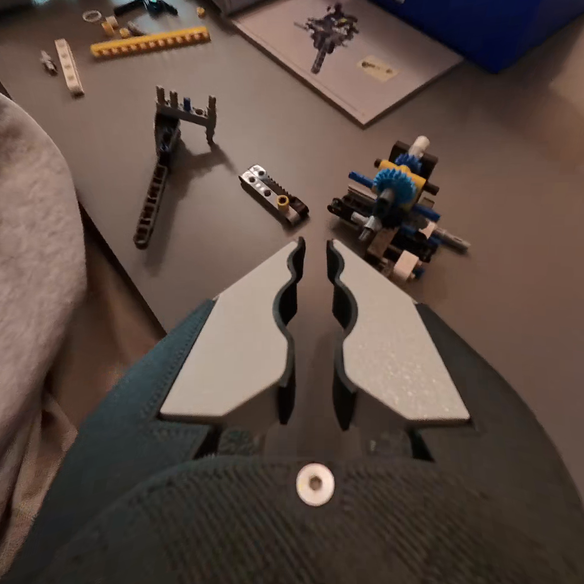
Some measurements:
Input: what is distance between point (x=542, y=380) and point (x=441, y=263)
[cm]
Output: 8.2 cm
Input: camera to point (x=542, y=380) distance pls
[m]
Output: 0.160 m
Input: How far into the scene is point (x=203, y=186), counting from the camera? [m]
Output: 0.221 m
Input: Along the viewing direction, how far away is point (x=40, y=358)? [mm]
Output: 177 mm
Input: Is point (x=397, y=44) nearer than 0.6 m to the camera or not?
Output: yes
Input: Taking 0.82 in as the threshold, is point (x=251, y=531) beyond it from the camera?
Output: yes
